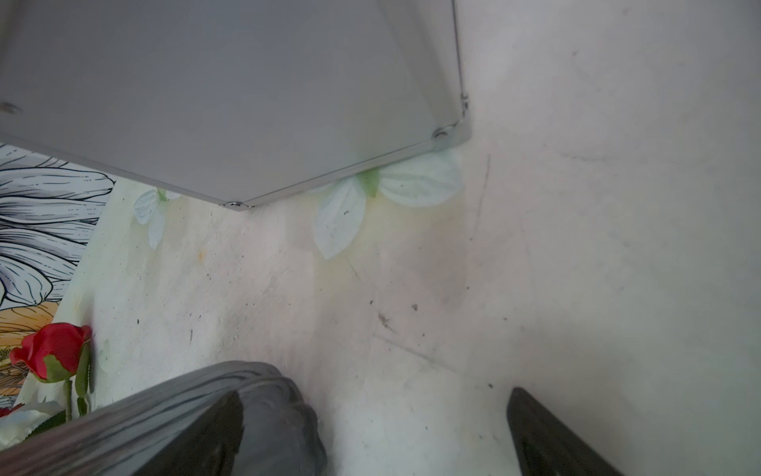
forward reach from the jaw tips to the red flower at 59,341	6.4 inches
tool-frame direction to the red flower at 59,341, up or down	down
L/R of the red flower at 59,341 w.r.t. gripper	left
